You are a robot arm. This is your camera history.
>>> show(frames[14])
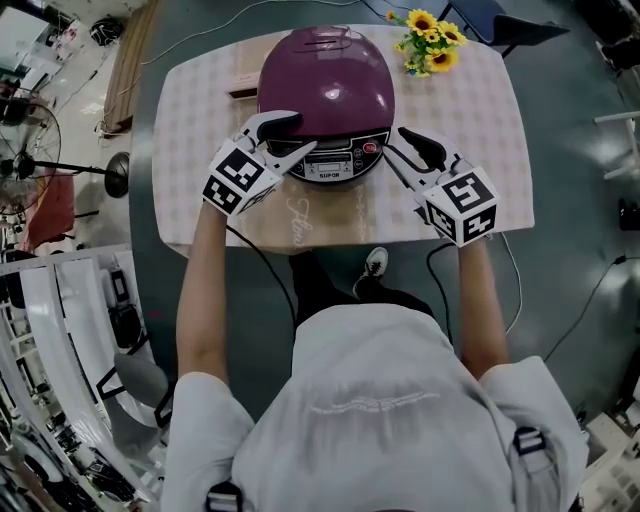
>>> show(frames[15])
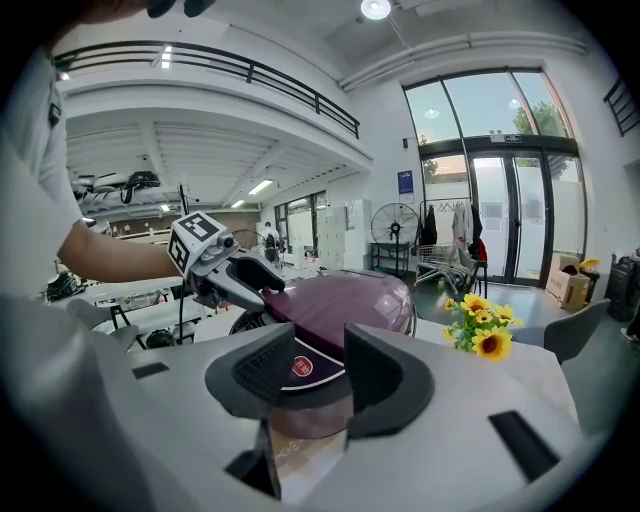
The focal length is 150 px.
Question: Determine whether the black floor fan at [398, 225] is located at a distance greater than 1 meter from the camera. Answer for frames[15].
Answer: yep

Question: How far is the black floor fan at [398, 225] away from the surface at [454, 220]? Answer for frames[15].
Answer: about 1.14 meters

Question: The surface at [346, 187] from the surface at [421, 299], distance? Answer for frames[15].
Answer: about 3.01 meters

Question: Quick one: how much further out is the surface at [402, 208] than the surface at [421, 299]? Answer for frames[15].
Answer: about 0.79 meters

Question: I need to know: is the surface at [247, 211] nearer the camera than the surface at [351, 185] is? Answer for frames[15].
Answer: nope

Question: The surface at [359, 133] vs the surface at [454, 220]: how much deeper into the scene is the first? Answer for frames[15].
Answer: about 0.94 meters

